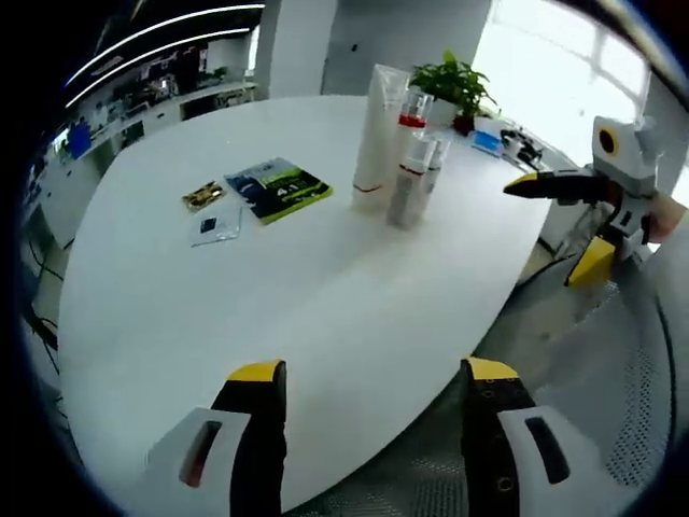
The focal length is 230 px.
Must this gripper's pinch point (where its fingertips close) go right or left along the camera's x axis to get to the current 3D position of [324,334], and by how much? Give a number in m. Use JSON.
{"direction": "left", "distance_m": 0.033}

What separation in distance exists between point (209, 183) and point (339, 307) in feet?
1.00

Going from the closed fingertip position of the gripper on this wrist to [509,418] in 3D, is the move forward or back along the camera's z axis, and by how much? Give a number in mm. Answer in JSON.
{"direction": "back", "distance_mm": 72}

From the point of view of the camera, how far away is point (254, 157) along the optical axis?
36.3 cm

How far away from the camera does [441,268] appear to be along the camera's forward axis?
256mm

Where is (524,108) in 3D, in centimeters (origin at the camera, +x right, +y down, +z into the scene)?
(148.5, -147.0, 135.7)

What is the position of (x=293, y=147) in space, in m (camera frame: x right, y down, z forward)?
(-0.152, -0.244, 0.410)

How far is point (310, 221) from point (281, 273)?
8.4 cm

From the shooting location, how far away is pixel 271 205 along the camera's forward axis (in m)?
0.27

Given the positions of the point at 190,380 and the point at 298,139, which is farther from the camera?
the point at 298,139

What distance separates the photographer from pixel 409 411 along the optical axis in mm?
149

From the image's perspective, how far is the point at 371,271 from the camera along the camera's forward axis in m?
0.23

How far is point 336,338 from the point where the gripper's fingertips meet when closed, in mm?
63

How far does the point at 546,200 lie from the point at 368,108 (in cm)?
71.0

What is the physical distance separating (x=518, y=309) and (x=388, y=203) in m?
0.23

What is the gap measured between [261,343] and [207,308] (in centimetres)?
6.6

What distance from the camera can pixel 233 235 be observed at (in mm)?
232

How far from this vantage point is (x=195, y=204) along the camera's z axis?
0.837 feet

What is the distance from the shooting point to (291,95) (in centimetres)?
203.3

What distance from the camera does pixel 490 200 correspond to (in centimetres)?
41.4

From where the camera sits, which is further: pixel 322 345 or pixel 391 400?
pixel 322 345

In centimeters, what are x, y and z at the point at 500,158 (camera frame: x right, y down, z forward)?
(53.9, -42.8, 73.4)

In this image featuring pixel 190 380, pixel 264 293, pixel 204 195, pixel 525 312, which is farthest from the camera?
pixel 204 195

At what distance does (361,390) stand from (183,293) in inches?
7.56

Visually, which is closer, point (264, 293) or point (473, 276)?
point (264, 293)

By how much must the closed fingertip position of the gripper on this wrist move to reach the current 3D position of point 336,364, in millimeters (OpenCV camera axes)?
(-21, 28, 43)

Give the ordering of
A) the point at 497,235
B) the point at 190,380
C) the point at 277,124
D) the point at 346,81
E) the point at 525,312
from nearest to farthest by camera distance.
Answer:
the point at 190,380 < the point at 525,312 < the point at 497,235 < the point at 277,124 < the point at 346,81
